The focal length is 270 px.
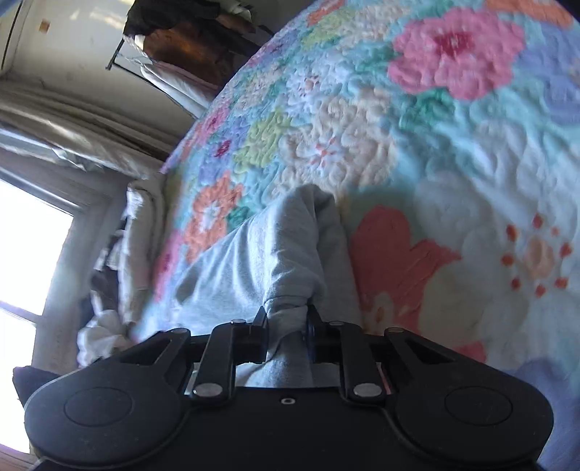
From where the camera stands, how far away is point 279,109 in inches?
14.96

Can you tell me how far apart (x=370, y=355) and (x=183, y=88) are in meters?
1.215

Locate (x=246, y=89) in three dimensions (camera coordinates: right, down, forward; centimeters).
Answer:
(-9.6, -38.5, 55.6)

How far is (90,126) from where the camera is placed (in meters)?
1.110

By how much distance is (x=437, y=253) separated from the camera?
0.150 m

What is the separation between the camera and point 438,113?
0.175m

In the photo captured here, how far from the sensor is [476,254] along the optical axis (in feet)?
0.429

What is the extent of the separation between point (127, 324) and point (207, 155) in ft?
1.479

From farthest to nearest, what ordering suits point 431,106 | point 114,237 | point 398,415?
1. point 114,237
2. point 431,106
3. point 398,415

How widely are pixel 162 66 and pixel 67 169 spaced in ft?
2.967

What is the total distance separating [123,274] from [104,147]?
3.443 feet

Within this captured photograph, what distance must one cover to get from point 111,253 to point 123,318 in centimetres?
24.1

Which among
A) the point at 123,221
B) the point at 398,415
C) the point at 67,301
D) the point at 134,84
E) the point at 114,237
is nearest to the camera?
the point at 398,415

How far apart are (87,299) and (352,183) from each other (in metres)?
1.173

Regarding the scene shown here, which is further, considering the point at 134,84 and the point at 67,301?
the point at 134,84

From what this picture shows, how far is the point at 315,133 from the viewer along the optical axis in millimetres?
286

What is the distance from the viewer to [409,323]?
0.150 m

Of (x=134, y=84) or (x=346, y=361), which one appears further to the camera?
(x=134, y=84)

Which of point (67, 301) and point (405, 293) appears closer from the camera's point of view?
point (405, 293)

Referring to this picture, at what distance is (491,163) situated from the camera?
0.443 ft

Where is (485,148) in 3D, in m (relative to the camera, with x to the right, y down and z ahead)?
(0.136, -0.071, 0.139)

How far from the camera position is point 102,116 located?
1173mm

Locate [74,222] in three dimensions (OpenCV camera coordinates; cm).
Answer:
(-120.2, -16.8, 118.0)
